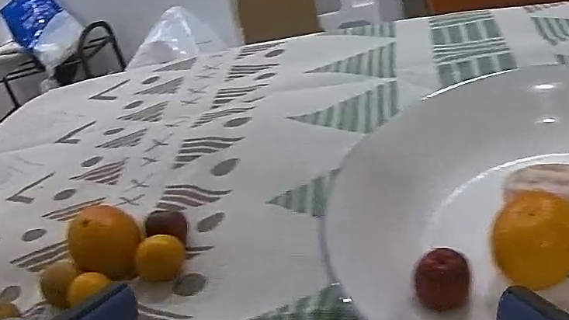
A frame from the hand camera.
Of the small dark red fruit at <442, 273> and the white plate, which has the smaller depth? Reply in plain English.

It's the small dark red fruit.

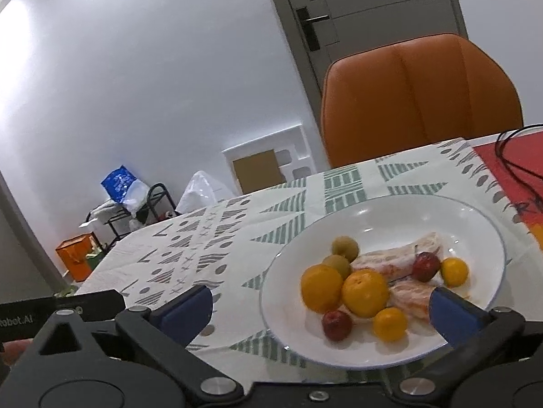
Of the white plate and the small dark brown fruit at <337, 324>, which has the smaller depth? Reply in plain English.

It's the small dark brown fruit.

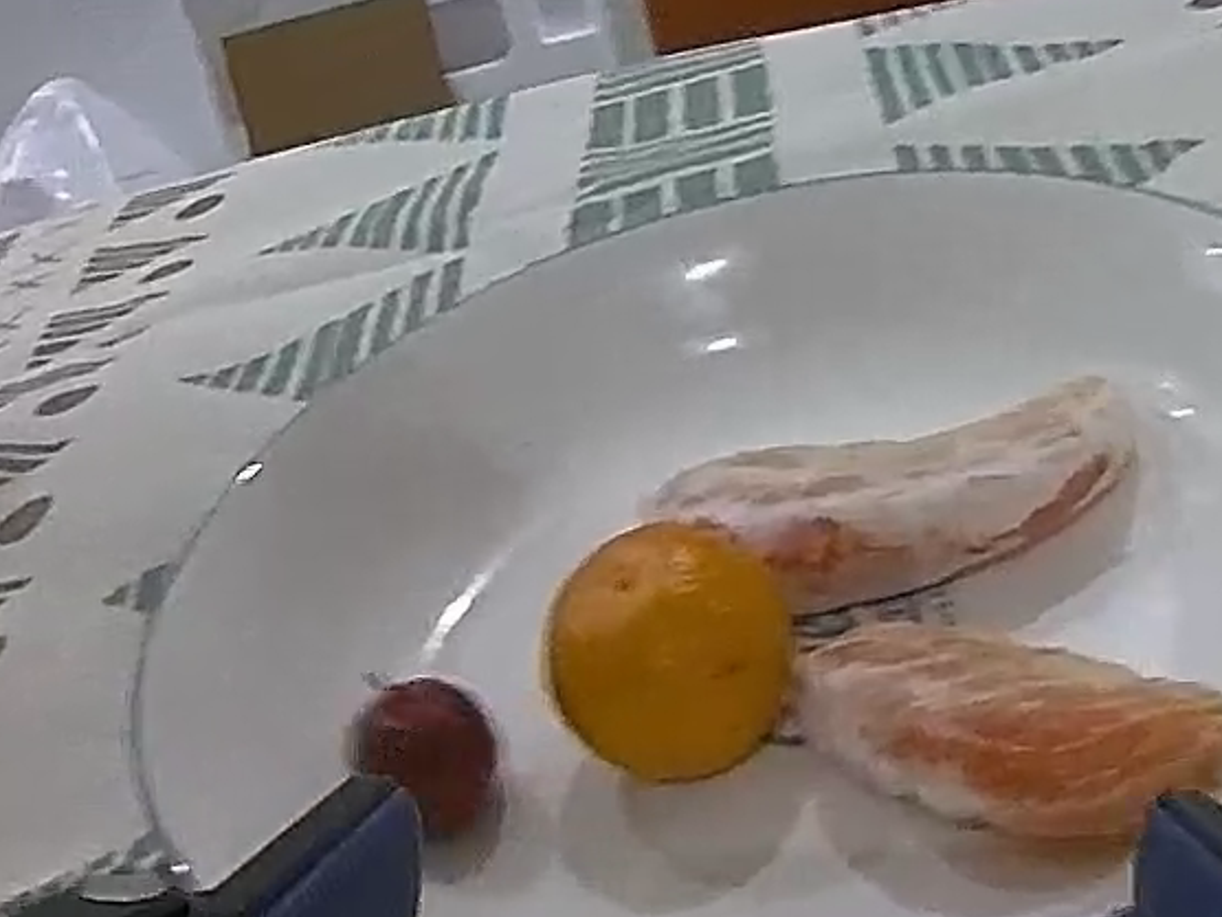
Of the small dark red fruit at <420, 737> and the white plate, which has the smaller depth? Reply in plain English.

It's the small dark red fruit.

